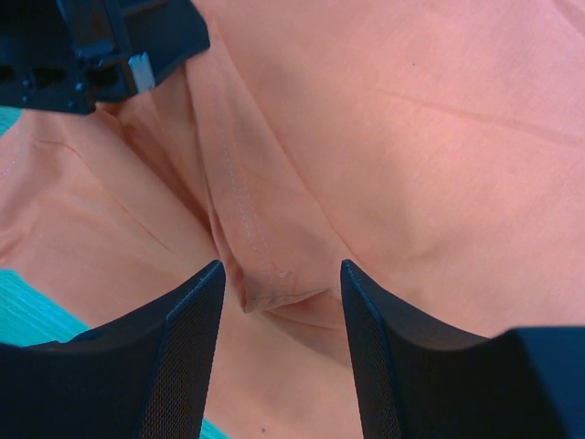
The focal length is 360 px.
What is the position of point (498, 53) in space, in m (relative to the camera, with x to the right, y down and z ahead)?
(0.101, -0.083, 0.176)

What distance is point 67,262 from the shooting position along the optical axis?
211 millimetres

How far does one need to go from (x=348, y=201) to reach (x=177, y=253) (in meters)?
0.10

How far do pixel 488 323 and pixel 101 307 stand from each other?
21.5 centimetres

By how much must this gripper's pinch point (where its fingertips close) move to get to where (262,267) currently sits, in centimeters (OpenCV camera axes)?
(-0.9, 0.2, 2.1)

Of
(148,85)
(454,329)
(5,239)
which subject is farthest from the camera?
(5,239)

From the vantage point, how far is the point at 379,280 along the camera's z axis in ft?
0.62

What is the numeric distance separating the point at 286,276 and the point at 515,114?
139mm

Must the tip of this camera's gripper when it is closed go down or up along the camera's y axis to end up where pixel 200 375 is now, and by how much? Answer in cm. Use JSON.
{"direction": "down", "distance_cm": 2.9}

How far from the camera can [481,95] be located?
0.18 m

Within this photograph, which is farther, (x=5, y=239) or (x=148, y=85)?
(x=5, y=239)

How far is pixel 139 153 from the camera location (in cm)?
19.0

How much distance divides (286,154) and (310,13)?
7.5cm

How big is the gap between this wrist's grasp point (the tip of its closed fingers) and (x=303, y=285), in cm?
2.9

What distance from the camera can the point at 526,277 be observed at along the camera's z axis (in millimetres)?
179

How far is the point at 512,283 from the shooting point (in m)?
0.18

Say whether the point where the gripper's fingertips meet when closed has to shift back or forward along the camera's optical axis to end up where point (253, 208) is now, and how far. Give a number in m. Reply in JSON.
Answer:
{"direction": "forward", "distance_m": 0.031}

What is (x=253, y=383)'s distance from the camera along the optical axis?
0.654ft

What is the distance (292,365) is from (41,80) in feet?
0.55

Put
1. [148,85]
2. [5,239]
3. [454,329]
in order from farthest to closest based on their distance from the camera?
1. [5,239]
2. [148,85]
3. [454,329]

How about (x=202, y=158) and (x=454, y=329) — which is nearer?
(x=454, y=329)

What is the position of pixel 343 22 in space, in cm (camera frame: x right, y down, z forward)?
(2.5, -10.4, 18.6)

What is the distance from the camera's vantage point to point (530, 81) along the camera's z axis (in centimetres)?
17.5

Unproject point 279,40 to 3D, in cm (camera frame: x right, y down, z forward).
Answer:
(-0.8, -9.6, 19.0)

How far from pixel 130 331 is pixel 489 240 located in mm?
169

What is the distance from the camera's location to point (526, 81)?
0.17m

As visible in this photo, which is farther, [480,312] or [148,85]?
[480,312]
